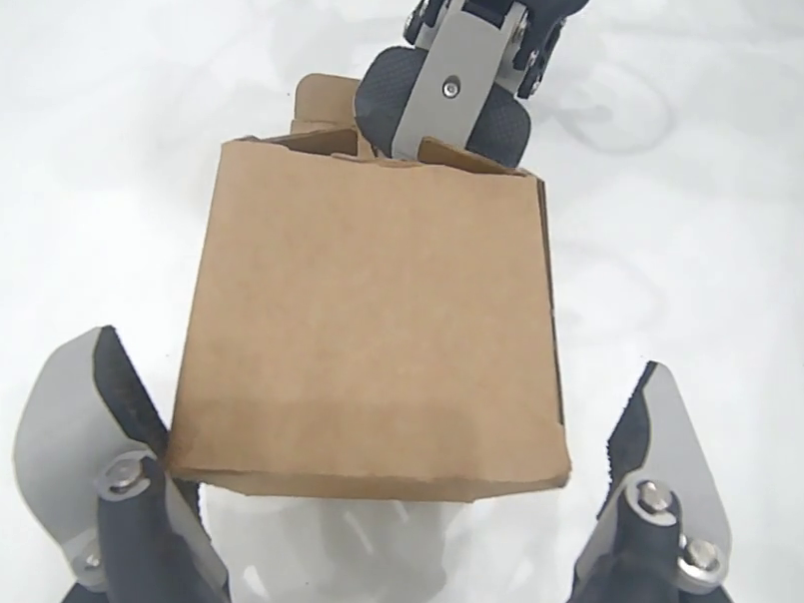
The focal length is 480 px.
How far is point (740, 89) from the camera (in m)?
0.276
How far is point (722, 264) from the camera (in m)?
0.227
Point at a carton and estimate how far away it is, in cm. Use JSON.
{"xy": [368, 328], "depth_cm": 9.9}
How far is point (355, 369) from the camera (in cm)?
9.5
